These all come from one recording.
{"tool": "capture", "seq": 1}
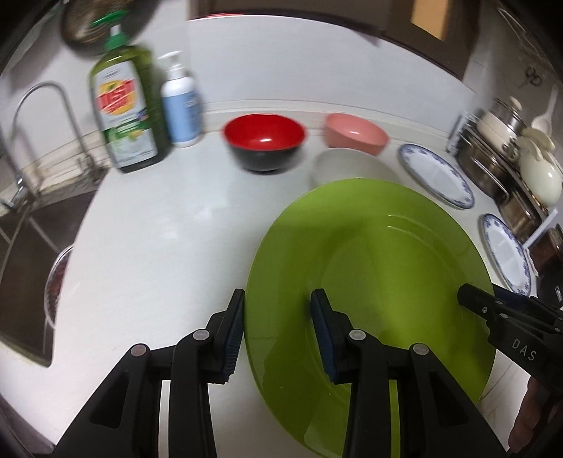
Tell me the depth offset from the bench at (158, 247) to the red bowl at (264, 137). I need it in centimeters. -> 9.7
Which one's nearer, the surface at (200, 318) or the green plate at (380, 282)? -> green plate at (380, 282)
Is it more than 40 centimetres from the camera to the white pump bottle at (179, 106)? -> no
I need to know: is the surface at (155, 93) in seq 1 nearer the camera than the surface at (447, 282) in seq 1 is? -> no
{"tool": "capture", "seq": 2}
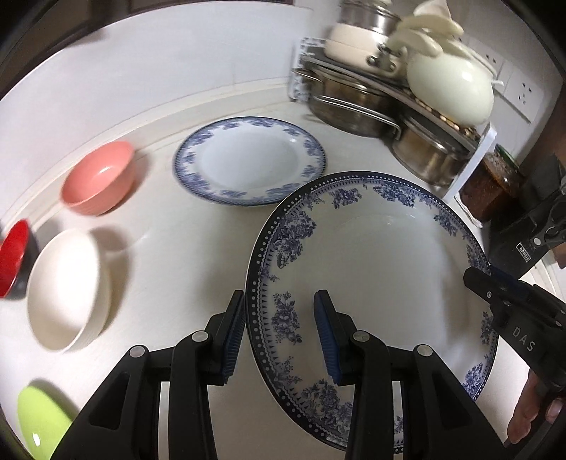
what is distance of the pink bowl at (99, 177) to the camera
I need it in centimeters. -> 22.9
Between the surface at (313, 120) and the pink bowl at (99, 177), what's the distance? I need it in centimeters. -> 39.5
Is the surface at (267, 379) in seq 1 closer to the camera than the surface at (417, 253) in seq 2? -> yes
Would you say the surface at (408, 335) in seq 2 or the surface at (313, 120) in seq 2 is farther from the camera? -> surface at (313, 120) in seq 2
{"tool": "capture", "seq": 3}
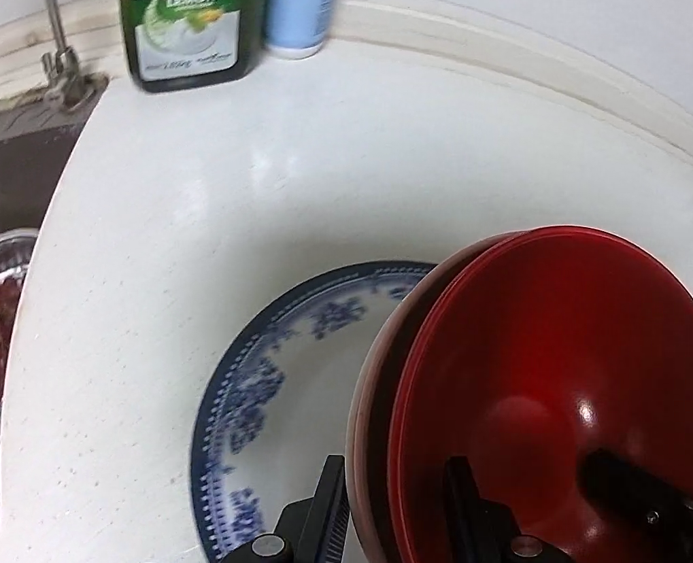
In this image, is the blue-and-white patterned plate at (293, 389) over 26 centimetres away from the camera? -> no
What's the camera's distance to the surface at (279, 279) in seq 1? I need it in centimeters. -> 11.6
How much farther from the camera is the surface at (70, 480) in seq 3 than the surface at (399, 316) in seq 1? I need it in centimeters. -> 2.8
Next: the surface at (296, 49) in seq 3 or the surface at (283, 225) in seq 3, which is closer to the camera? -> surface at (283, 225) in seq 3
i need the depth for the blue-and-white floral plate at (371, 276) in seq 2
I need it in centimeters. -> 15.1
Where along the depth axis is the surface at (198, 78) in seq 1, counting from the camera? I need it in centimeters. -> 29.3
